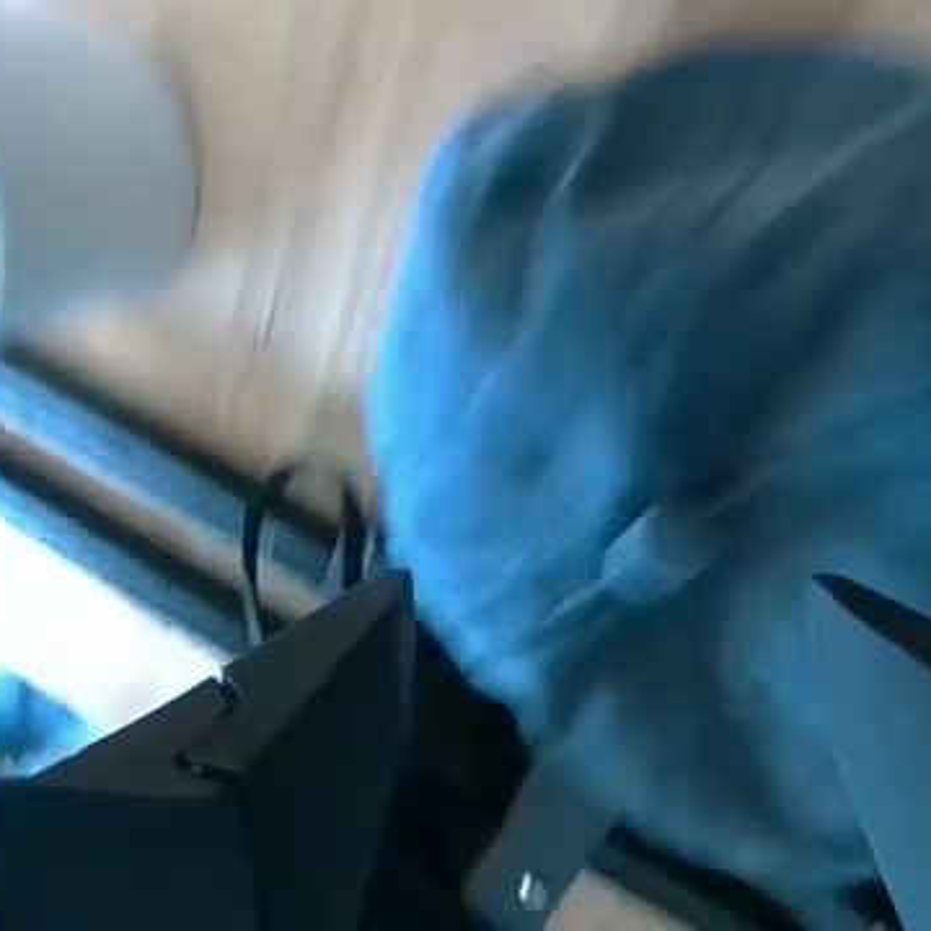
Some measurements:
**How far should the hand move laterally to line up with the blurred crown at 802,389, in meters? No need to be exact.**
Something like 0.05 meters to the right.

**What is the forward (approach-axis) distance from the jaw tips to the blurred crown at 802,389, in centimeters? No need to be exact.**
That'd be 10 centimeters.

